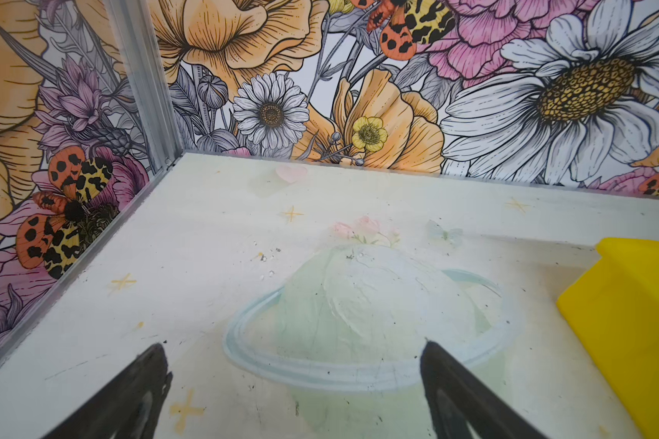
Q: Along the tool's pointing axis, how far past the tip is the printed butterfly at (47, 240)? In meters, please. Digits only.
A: 0.193
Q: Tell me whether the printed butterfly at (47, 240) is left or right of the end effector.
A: left
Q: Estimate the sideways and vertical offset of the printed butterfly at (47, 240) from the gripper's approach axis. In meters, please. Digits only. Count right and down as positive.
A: -0.281, 0.072
